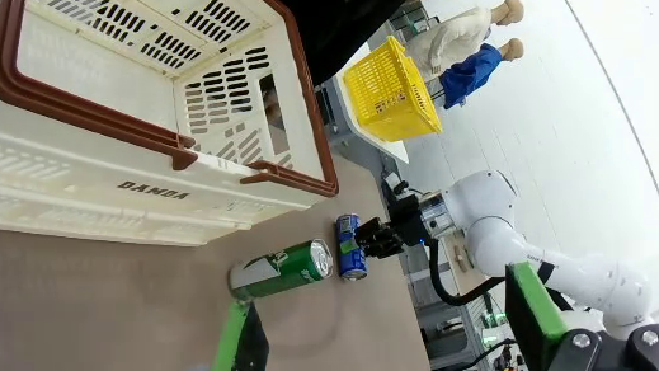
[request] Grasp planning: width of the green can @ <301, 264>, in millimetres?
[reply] Close to 47 millimetres.
